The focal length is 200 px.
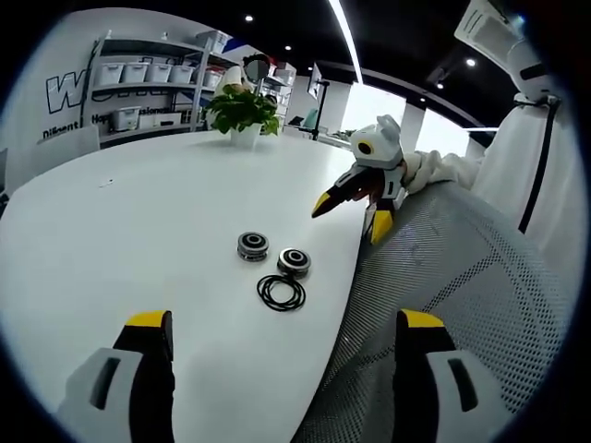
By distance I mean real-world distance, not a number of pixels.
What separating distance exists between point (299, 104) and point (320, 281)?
19.979 ft

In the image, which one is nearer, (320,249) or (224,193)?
(320,249)

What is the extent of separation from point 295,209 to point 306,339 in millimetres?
275

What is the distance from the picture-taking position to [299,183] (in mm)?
559

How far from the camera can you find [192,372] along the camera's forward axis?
112 mm

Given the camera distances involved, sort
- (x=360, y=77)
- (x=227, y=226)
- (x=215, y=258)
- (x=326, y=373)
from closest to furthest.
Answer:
(x=326, y=373)
(x=215, y=258)
(x=227, y=226)
(x=360, y=77)

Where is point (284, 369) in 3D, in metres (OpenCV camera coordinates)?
(-0.006, 0.127, 0.137)

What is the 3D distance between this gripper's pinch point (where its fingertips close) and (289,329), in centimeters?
7.6

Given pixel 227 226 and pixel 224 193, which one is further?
pixel 224 193

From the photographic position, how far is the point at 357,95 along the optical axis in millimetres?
4636

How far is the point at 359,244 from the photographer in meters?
0.348

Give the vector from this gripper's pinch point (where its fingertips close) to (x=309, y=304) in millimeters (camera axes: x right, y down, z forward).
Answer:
(17, 32, 94)

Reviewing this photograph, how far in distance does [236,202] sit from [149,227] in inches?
7.09

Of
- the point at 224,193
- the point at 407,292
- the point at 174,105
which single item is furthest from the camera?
the point at 174,105

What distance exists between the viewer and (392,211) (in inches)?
9.65

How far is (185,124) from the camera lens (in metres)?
2.061

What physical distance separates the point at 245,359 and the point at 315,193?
1.433ft

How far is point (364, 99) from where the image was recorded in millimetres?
4612

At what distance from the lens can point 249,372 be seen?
12.8 centimetres

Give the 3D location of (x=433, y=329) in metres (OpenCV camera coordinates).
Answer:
(0.071, 0.053, 0.068)

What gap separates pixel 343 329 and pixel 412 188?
265 mm

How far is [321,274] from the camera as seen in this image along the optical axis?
255 millimetres

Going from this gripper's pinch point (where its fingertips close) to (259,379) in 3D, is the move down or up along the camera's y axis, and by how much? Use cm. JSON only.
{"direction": "down", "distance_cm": 7.1}

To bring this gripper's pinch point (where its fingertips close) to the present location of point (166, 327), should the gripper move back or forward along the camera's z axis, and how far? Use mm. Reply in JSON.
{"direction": "back", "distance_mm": 37}

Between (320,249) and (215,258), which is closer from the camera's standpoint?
(215,258)

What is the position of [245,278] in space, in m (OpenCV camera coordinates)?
(-0.056, 0.063, 0.221)

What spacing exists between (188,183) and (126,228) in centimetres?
21.2
